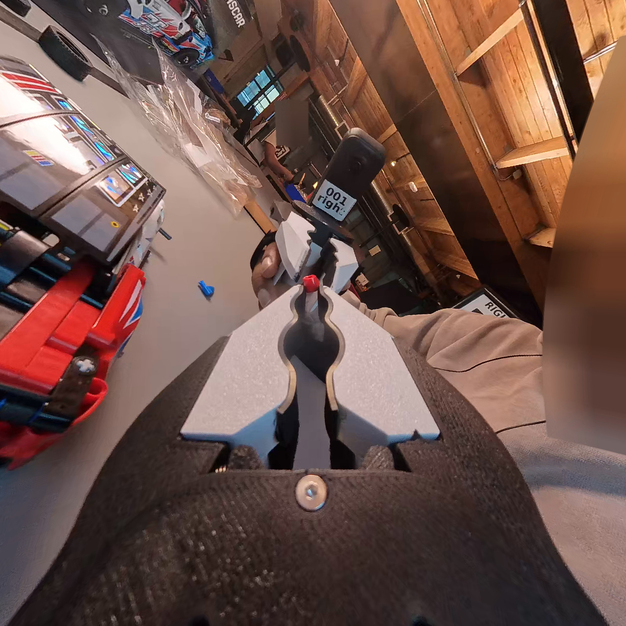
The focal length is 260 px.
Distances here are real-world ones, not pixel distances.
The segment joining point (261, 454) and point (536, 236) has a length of 500.7 cm.
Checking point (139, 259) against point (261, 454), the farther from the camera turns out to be point (139, 259).
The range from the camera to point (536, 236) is 375.2 cm.
